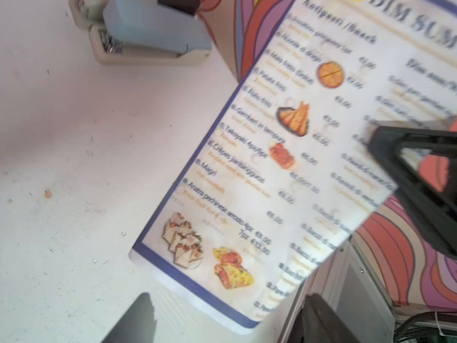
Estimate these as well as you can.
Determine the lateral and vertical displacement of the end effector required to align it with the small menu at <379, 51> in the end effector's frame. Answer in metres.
right by 0.089m, up by 0.074m

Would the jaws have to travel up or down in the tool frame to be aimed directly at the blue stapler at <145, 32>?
up

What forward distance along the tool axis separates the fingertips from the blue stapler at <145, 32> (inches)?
9.7in

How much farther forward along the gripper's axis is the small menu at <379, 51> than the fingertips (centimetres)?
9.8cm

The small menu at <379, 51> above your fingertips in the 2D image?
yes

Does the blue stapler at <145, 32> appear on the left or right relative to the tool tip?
left

